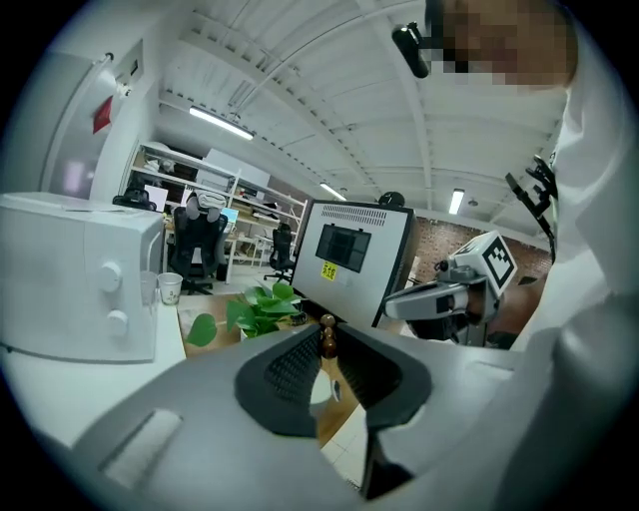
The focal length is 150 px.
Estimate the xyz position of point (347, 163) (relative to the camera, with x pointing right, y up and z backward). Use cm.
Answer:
(52.7, 193.0, -288.8)

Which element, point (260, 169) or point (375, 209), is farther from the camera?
point (260, 169)

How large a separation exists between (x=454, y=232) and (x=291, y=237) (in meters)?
4.167

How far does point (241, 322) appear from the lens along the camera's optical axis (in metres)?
0.300

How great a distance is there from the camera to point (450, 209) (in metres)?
2.677

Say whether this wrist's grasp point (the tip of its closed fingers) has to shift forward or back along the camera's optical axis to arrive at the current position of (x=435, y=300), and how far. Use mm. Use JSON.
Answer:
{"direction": "forward", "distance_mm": 38}

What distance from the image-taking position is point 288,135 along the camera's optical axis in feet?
8.438

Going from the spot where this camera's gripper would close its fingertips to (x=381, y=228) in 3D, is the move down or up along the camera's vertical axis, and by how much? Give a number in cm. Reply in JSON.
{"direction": "up", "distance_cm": 13.5}

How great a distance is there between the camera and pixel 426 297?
0.154 metres

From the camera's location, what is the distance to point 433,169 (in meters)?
2.261

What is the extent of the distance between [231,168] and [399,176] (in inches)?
163.57

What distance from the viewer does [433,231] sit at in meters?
3.574

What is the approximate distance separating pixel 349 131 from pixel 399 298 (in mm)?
2892

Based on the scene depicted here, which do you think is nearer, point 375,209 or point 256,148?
point 375,209

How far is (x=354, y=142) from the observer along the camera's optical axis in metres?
2.363

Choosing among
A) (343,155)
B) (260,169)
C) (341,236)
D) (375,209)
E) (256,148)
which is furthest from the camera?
(260,169)

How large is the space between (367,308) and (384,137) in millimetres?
2722

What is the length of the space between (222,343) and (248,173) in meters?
4.520

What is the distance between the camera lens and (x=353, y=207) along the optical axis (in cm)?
51.8

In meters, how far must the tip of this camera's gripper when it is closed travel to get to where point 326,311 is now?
0.462

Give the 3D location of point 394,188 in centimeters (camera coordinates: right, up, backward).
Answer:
(188.0, 173.4, -355.1)

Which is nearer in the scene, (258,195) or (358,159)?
(358,159)

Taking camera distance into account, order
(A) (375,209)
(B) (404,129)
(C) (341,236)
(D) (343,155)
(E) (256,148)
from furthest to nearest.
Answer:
1. (E) (256,148)
2. (D) (343,155)
3. (B) (404,129)
4. (C) (341,236)
5. (A) (375,209)

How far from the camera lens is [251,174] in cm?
369.8

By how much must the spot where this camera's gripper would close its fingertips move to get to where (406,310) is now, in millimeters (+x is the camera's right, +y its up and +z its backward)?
(94, -16, -53)

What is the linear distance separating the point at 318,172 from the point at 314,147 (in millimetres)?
1210

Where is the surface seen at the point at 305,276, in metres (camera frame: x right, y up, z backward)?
(-0.075, -0.096, -0.627)
